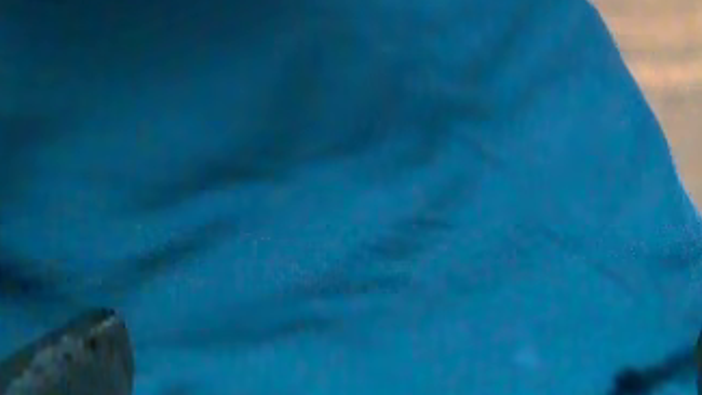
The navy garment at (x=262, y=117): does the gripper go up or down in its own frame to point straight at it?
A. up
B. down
B.
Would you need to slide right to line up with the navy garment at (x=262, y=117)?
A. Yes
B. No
B.
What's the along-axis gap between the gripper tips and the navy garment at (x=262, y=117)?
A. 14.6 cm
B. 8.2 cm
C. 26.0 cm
A.
